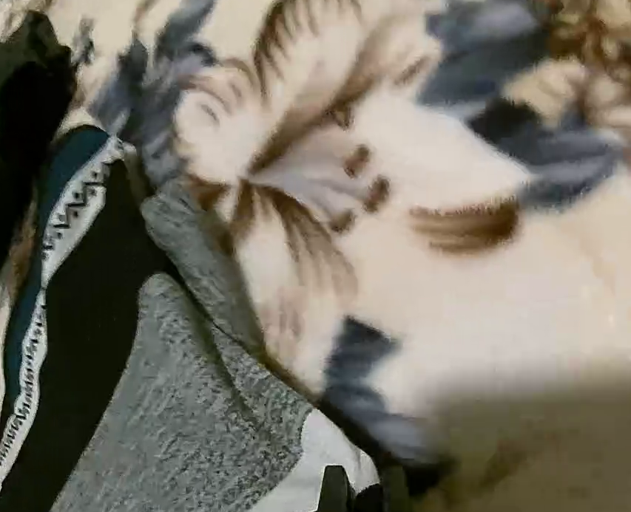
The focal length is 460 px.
3D distance between point <404, 365> and point <422, 93>: 8.5 centimetres
3D distance between point <55, 174> and point <376, 202>: 17.3 centimetres
3D distance between point <106, 418> and point <180, 311>: 7.3 centimetres
nearer of point <106, 418> and point <376, 202>: point <376, 202>
sensor-to-point <422, 93> distance: 13.6 centimetres
farthest of point <55, 174> and point <404, 365>: point <55, 174>
